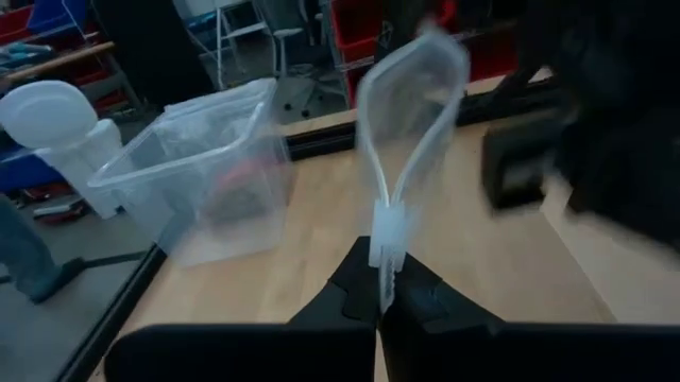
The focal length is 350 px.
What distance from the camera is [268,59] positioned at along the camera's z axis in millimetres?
4379

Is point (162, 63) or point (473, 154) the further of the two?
point (162, 63)

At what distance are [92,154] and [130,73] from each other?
1895 millimetres

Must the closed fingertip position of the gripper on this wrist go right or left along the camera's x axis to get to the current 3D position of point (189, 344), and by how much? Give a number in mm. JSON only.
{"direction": "left", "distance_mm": 26}

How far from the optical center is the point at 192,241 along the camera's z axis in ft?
1.388

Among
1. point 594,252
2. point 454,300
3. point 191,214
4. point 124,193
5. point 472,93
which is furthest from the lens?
point 472,93

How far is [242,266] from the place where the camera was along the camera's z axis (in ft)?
1.373

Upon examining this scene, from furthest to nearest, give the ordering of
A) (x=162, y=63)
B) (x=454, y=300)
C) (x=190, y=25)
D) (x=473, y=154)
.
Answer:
(x=190, y=25) > (x=162, y=63) > (x=473, y=154) > (x=454, y=300)

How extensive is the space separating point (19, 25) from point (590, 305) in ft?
17.853

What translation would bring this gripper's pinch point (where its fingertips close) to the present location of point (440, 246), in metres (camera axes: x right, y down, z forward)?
(0.093, 0.037, 0.254)

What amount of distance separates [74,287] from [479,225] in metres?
2.207

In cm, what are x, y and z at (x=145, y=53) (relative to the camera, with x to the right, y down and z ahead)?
(-212.6, -151.5, 366.9)

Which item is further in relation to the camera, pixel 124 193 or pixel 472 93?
pixel 472 93

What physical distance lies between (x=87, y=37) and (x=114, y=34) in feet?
1.404

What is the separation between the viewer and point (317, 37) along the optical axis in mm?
2875

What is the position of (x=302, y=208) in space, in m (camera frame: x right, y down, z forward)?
(-0.057, 0.021, 0.490)

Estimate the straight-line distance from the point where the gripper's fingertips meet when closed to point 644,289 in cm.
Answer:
28.6

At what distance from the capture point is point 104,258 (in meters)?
1.987

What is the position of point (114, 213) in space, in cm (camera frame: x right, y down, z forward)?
(-161.8, 14.0, 241.8)

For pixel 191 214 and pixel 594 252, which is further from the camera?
pixel 191 214

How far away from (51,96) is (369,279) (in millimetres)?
2517

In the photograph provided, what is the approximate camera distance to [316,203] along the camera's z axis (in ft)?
1.613

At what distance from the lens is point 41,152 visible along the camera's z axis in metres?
2.065

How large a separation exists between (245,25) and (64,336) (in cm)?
419.8

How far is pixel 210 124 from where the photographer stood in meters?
0.505

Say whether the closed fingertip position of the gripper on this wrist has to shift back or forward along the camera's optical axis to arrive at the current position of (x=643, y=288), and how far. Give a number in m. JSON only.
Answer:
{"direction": "forward", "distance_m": 0.161}

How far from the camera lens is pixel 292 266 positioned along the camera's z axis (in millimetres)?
398
